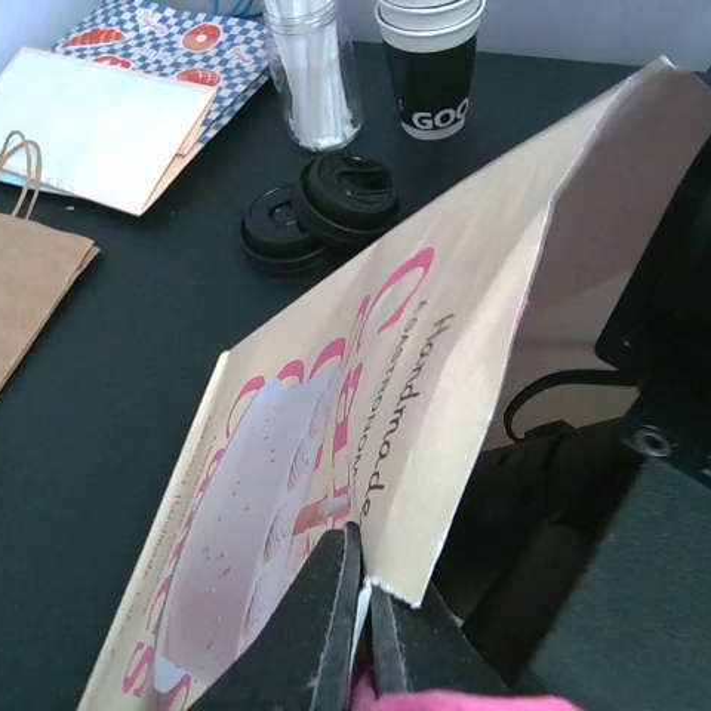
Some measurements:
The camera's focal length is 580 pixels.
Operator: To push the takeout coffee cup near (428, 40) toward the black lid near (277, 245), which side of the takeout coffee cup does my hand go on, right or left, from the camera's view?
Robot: right
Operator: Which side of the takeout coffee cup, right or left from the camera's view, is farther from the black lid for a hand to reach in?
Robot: right
